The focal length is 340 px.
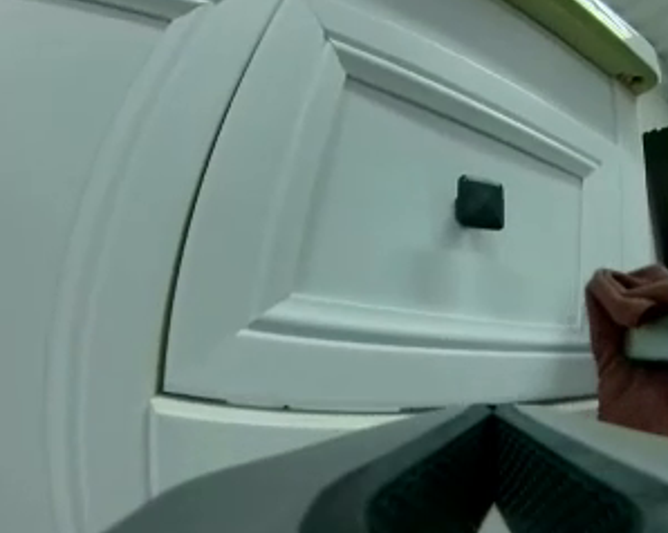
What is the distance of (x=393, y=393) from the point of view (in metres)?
0.168

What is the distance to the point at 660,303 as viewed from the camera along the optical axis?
0.134m

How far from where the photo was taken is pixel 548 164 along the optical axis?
0.676 ft

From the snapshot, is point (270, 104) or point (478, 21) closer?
point (270, 104)

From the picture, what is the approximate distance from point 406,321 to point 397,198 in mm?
68

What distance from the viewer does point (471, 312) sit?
187 mm

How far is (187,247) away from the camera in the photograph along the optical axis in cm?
16.1

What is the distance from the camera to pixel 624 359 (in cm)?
16.4

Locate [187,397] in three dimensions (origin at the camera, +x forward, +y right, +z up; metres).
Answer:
(0.156, -0.067, -0.057)

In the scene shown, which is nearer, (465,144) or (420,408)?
(420,408)

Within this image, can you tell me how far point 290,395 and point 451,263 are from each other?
110 millimetres

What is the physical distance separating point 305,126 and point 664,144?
6.802 feet

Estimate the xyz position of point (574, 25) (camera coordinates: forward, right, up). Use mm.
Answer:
(204, 196, 223)

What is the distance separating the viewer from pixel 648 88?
0.222m

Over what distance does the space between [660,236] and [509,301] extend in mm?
1808

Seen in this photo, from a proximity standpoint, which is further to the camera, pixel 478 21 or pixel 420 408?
pixel 478 21

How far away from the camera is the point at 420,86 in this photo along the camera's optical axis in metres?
0.187

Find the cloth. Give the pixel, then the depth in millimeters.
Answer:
(648, 397), 141 millimeters
